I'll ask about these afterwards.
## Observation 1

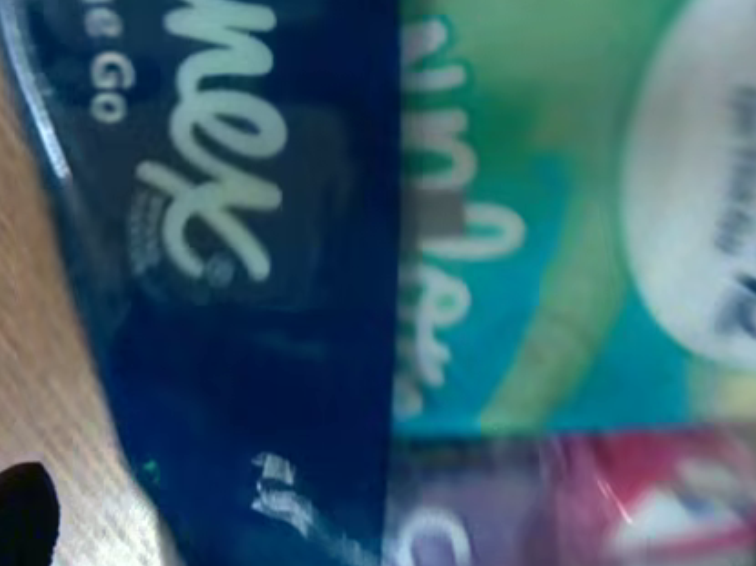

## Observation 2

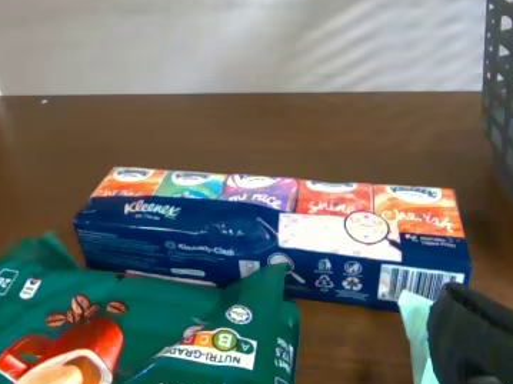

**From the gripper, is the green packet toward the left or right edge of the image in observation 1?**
Right.

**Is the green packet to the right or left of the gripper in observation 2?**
Left.

